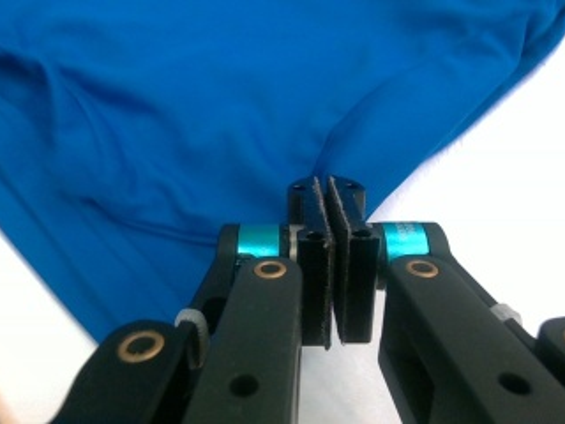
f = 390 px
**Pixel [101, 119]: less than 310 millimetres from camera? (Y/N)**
Y

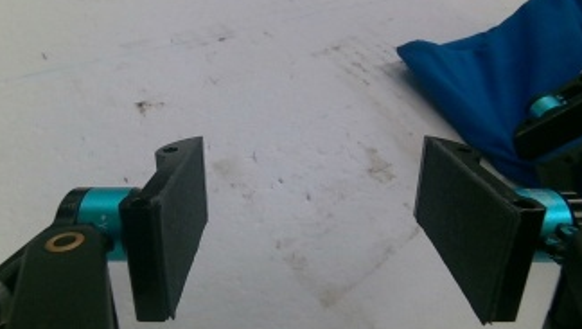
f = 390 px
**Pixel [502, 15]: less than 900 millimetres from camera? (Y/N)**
Y

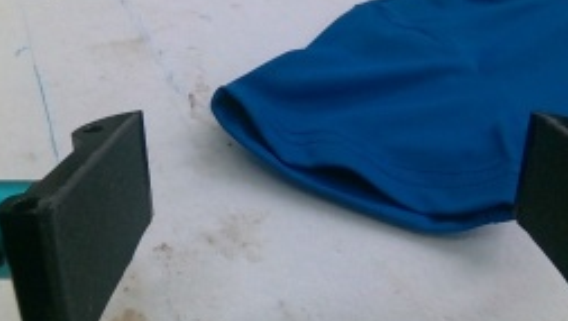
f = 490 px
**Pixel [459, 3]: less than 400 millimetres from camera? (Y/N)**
Y

